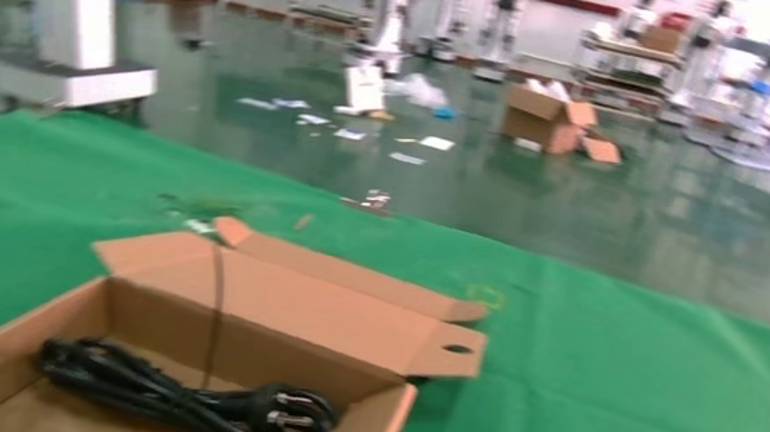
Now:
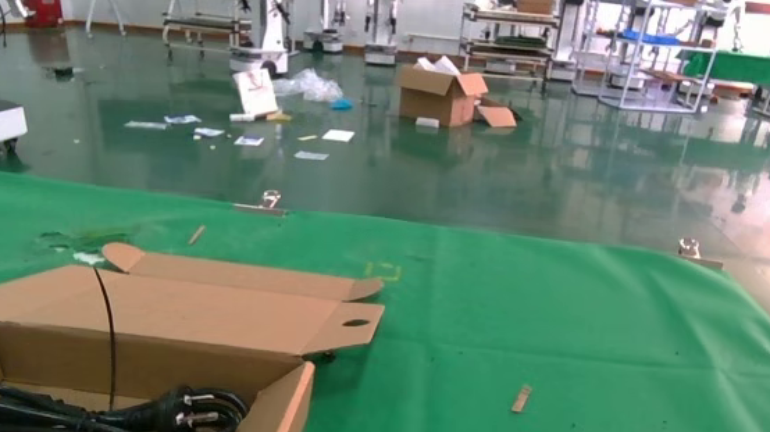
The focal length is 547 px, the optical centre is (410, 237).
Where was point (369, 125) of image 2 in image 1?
[466, 138]
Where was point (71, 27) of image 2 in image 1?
[209, 3]
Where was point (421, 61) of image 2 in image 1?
[532, 83]
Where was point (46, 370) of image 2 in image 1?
[149, 334]
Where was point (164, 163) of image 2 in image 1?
[267, 142]
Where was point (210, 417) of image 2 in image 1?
[303, 422]
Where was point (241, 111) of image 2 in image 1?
[346, 104]
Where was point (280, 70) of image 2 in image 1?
[390, 70]
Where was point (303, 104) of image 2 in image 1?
[406, 107]
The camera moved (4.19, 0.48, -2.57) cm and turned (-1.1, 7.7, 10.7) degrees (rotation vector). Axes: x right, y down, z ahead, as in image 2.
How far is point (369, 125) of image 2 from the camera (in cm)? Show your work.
Same point in image 1: (466, 138)
Lens distortion: small
Without the rotation = (466, 138) rotated by (1.1, -7.7, -10.7) degrees = (372, 126)
Shift in x = 372 - 369 = 3 px, too small to triangulate
Estimated depth ≈ 412.5 cm
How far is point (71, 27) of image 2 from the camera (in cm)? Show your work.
Same point in image 1: (209, 3)
Lens distortion: small
Without the rotation = (209, 3) rotated by (1.1, -7.7, -10.7) degrees = (74, 26)
Shift in x = 74 - 71 = 3 px, too small to triangulate
Estimated depth ≈ 644.3 cm
